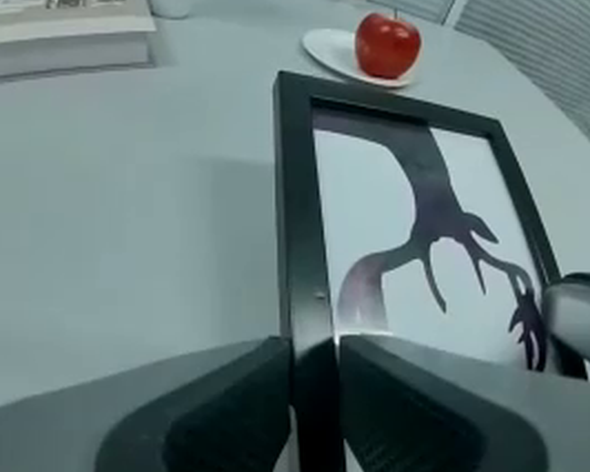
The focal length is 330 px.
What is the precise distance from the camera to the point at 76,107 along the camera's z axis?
22.3 centimetres

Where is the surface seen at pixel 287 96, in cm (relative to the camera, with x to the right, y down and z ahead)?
(-0.4, -6.4, 14.4)

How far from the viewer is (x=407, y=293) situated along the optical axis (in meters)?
0.139

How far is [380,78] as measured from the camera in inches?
13.95

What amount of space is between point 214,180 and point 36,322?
0.129 meters

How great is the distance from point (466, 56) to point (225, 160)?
581mm

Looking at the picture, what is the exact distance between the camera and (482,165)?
0.552 ft

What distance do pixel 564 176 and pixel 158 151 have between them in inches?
17.51

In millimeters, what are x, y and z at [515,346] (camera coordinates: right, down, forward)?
(104, 57, 142)

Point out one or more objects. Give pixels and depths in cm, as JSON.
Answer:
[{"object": "thick book", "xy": [60, 25], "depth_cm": 22.6}]

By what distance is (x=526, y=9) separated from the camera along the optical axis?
0.662 m

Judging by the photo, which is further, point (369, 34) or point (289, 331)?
point (369, 34)

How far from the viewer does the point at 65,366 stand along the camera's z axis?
13.1cm

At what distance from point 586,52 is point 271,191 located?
122.1 cm

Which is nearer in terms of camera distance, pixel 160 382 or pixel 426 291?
pixel 160 382

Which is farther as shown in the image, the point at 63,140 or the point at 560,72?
the point at 560,72

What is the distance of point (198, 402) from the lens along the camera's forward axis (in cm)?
7.3

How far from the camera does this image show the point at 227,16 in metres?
0.393
